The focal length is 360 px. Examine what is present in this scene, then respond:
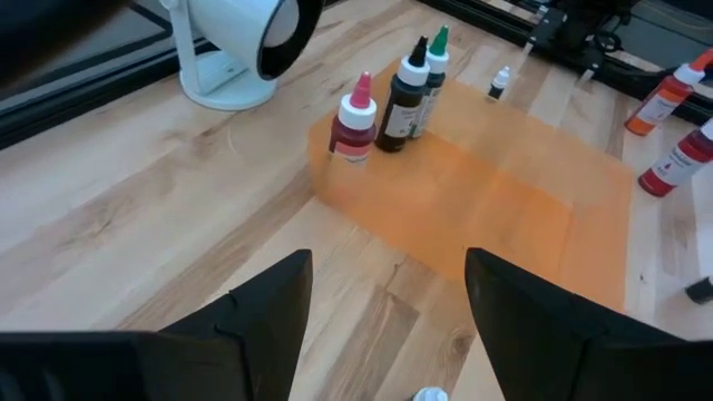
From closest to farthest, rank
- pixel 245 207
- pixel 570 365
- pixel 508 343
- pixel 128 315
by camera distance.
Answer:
pixel 570 365 → pixel 508 343 → pixel 128 315 → pixel 245 207

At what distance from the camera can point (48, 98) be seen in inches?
12.85

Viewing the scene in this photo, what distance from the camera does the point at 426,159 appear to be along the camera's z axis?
392 mm

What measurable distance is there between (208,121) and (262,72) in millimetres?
80

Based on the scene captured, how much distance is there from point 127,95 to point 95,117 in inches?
1.69

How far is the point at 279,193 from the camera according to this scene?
32.4cm

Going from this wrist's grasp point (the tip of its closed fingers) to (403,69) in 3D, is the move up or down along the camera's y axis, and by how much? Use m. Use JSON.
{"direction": "up", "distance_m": 0.139}

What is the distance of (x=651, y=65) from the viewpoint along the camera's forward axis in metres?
0.684

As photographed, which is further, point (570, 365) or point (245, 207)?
point (245, 207)

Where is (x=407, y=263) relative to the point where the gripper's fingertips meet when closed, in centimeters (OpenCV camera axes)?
(3.0, 3.0, 19.3)

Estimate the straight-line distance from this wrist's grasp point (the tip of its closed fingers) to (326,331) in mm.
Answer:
164

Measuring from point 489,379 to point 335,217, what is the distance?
0.172m

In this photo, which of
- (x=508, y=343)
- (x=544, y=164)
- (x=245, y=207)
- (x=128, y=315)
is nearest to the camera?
(x=508, y=343)

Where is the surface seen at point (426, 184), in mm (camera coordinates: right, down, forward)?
(68, -21, 367)

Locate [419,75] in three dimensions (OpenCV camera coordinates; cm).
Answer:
(5.3, -11.4, 31.8)

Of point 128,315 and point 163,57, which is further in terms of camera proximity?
point 163,57

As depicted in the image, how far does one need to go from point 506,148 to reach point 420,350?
0.240 m

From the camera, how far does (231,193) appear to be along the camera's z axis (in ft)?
1.032

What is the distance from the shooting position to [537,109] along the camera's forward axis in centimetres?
50.6

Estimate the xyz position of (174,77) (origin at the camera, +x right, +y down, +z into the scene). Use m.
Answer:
(-0.205, -0.141, 0.399)

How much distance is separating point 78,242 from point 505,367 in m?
0.298

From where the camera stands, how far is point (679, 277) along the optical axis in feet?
1.155

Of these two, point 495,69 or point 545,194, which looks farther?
point 495,69

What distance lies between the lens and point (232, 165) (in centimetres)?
33.5

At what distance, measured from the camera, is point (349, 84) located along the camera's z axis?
1.501ft

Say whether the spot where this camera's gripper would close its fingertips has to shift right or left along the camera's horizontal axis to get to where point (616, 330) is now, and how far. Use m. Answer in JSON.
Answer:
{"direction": "right", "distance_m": 0.032}

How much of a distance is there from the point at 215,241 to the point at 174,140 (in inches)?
4.86
